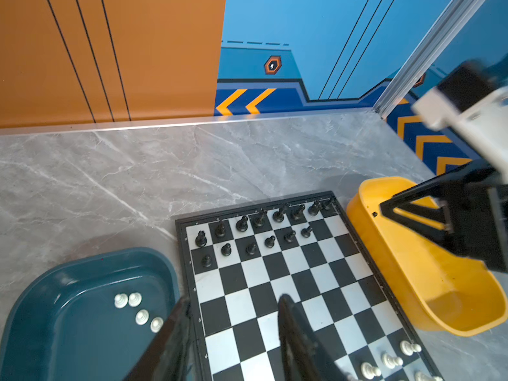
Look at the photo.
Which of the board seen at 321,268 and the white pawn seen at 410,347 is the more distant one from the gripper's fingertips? white pawn
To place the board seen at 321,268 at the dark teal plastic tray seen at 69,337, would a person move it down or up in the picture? down
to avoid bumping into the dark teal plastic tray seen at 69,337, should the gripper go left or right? right
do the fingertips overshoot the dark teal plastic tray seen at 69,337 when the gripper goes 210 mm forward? yes
